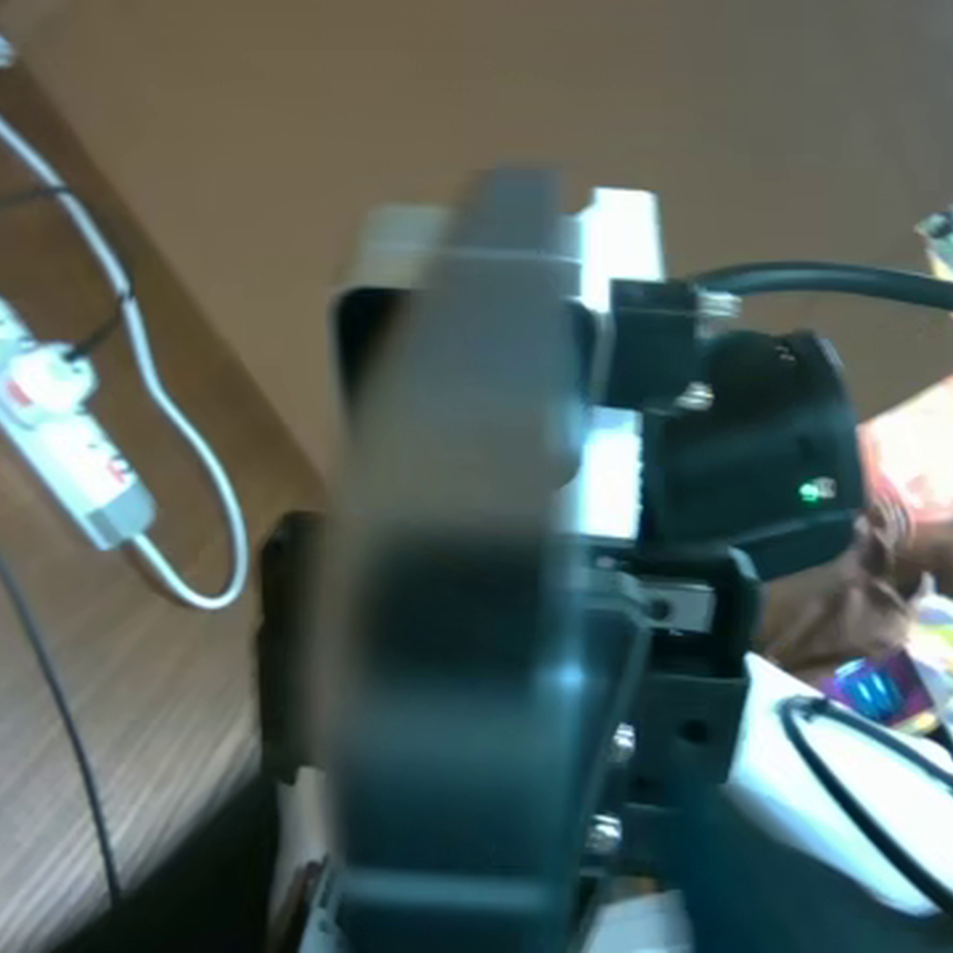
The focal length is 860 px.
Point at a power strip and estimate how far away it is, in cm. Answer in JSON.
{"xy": [33, 385], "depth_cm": 58.1}
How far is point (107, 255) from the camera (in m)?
0.79
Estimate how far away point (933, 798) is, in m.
0.34
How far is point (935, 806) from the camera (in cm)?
34.0
